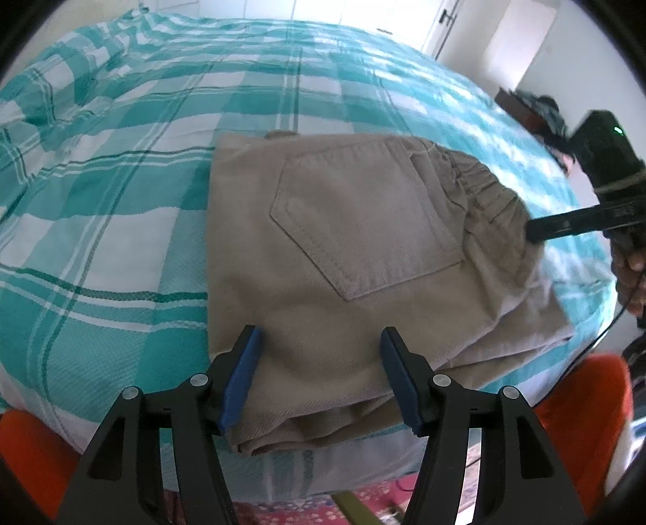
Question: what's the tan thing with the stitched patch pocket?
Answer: It's a pair of khaki shorts or pants with an elastic-looking waist.

Question: Next: point 164,263 or point 193,179, which is closer to the camera?
Answer: point 164,263

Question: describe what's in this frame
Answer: A gripper with two black fingers faces a tan garment lying on a teal and white plaid bed cover, with a hand holding another black device at the right and someone's orange-red clothing at the bottom corners.

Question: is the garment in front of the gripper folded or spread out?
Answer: It's folded into a rough bundle.

